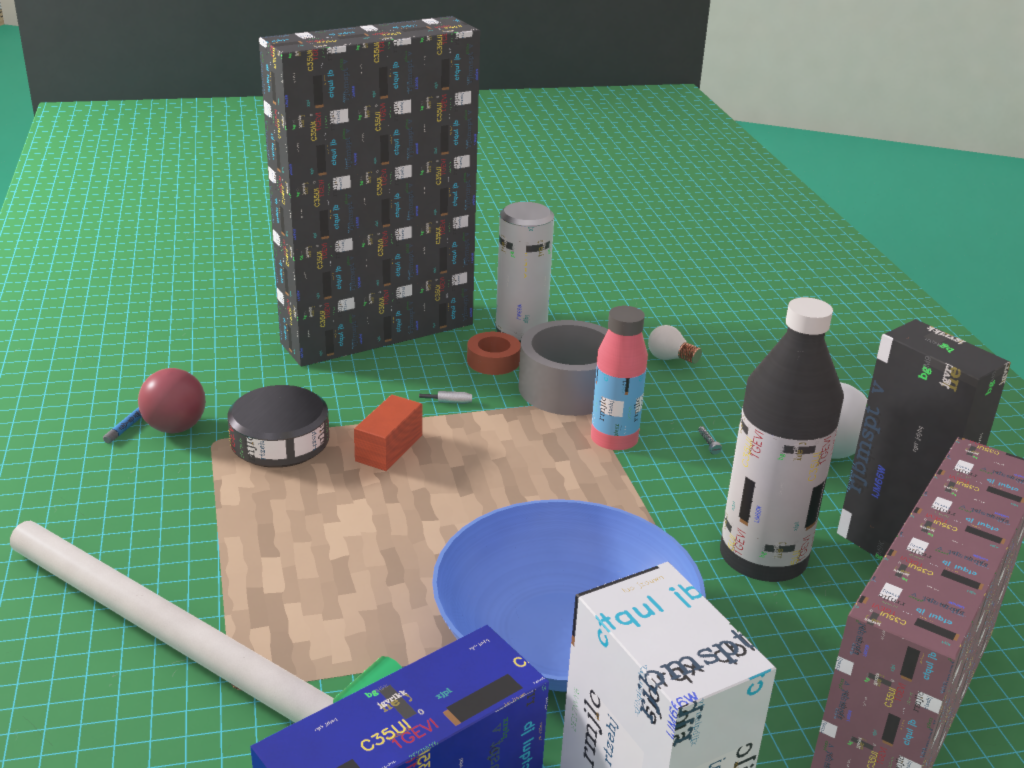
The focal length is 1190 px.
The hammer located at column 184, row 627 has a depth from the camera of thirty-two inches.
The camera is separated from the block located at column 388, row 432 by thirty-nine inches.
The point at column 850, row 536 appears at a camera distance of thirty-seven inches.
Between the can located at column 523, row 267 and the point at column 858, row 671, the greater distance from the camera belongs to the can located at column 523, row 267.
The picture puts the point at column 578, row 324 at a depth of forty-five inches.
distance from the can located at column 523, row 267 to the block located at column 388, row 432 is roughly ten inches
